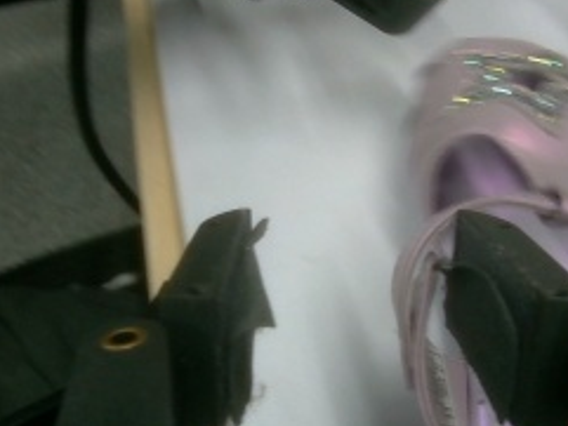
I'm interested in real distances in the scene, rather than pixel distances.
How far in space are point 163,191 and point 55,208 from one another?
0.862 meters

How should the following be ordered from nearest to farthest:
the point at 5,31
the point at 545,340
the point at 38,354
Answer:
1. the point at 545,340
2. the point at 38,354
3. the point at 5,31

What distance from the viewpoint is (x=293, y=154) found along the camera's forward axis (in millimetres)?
204

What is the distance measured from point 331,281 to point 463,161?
0.186 ft

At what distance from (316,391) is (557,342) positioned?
0.091 metres

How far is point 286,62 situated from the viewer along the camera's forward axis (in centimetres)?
23.7

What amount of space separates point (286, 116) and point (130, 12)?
0.121 metres

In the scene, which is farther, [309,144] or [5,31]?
[5,31]

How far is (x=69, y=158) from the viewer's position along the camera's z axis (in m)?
1.044

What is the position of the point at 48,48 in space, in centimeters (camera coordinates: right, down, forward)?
(-57.8, -40.6, 128.0)

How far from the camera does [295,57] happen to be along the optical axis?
0.784 feet

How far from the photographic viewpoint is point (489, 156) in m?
0.150

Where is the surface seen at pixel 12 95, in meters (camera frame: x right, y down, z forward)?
(-0.613, -0.267, 1.185)

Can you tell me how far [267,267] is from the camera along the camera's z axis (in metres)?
0.175

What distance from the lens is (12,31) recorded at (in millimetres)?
1338

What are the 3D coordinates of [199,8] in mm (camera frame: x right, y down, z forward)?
(-44, -108, 271)

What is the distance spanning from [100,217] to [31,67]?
1.744 feet

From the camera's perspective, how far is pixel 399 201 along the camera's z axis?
185mm

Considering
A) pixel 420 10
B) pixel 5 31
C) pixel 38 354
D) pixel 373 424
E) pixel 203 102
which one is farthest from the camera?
pixel 5 31

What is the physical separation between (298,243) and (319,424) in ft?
0.200

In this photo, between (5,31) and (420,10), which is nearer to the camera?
(420,10)

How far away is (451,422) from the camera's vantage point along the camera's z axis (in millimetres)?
107

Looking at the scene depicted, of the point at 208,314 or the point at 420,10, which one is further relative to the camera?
the point at 420,10
